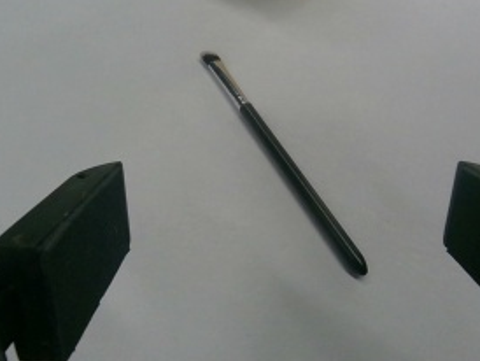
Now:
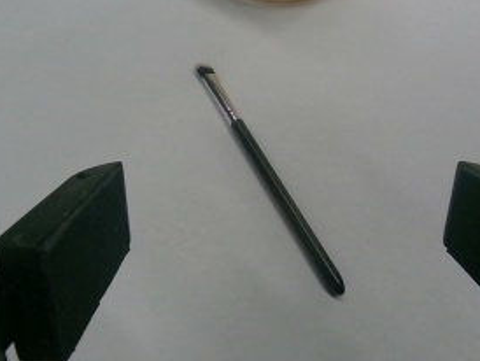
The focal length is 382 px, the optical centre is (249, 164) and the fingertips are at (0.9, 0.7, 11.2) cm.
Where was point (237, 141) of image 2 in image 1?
[247, 125]
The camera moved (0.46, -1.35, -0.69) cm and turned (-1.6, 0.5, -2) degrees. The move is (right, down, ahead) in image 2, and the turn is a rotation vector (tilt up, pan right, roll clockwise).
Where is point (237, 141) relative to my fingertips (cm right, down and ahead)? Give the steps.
Same point in image 1: (247, 125)
Lens distortion: small
Without the rotation = (247, 125) rotated by (1.6, -0.5, 2) degrees = (245, 114)
Shift in y = 114 - 141 = -27 px
Pixels from centre = 114 - 164 = -50 px
Depth = (focal length * move down - pixels from centre * move ahead) / shift = (382 * (-1.35) - (-50) * (-0.69)) / (-27) = (-515.7 - 34.5) / (-27) = -550.2 / (-27) = 20.4 cm
Right of the camera = (x - centre x) * depth / focal length = (237 - 249) * 20.4 / 382 = -0.6 cm
Down from the camera = (y - centre y) * depth / focal length = (141 - 164) * 20.4 / 382 = -1.2 cm
Offset = (right, down, depth) - fingertips = (-0.6, -1.2, 20.4) - (0.9, 0.7, 11.2) = (-1.5, -1.9, 9.2) cm
Between the fingers? no
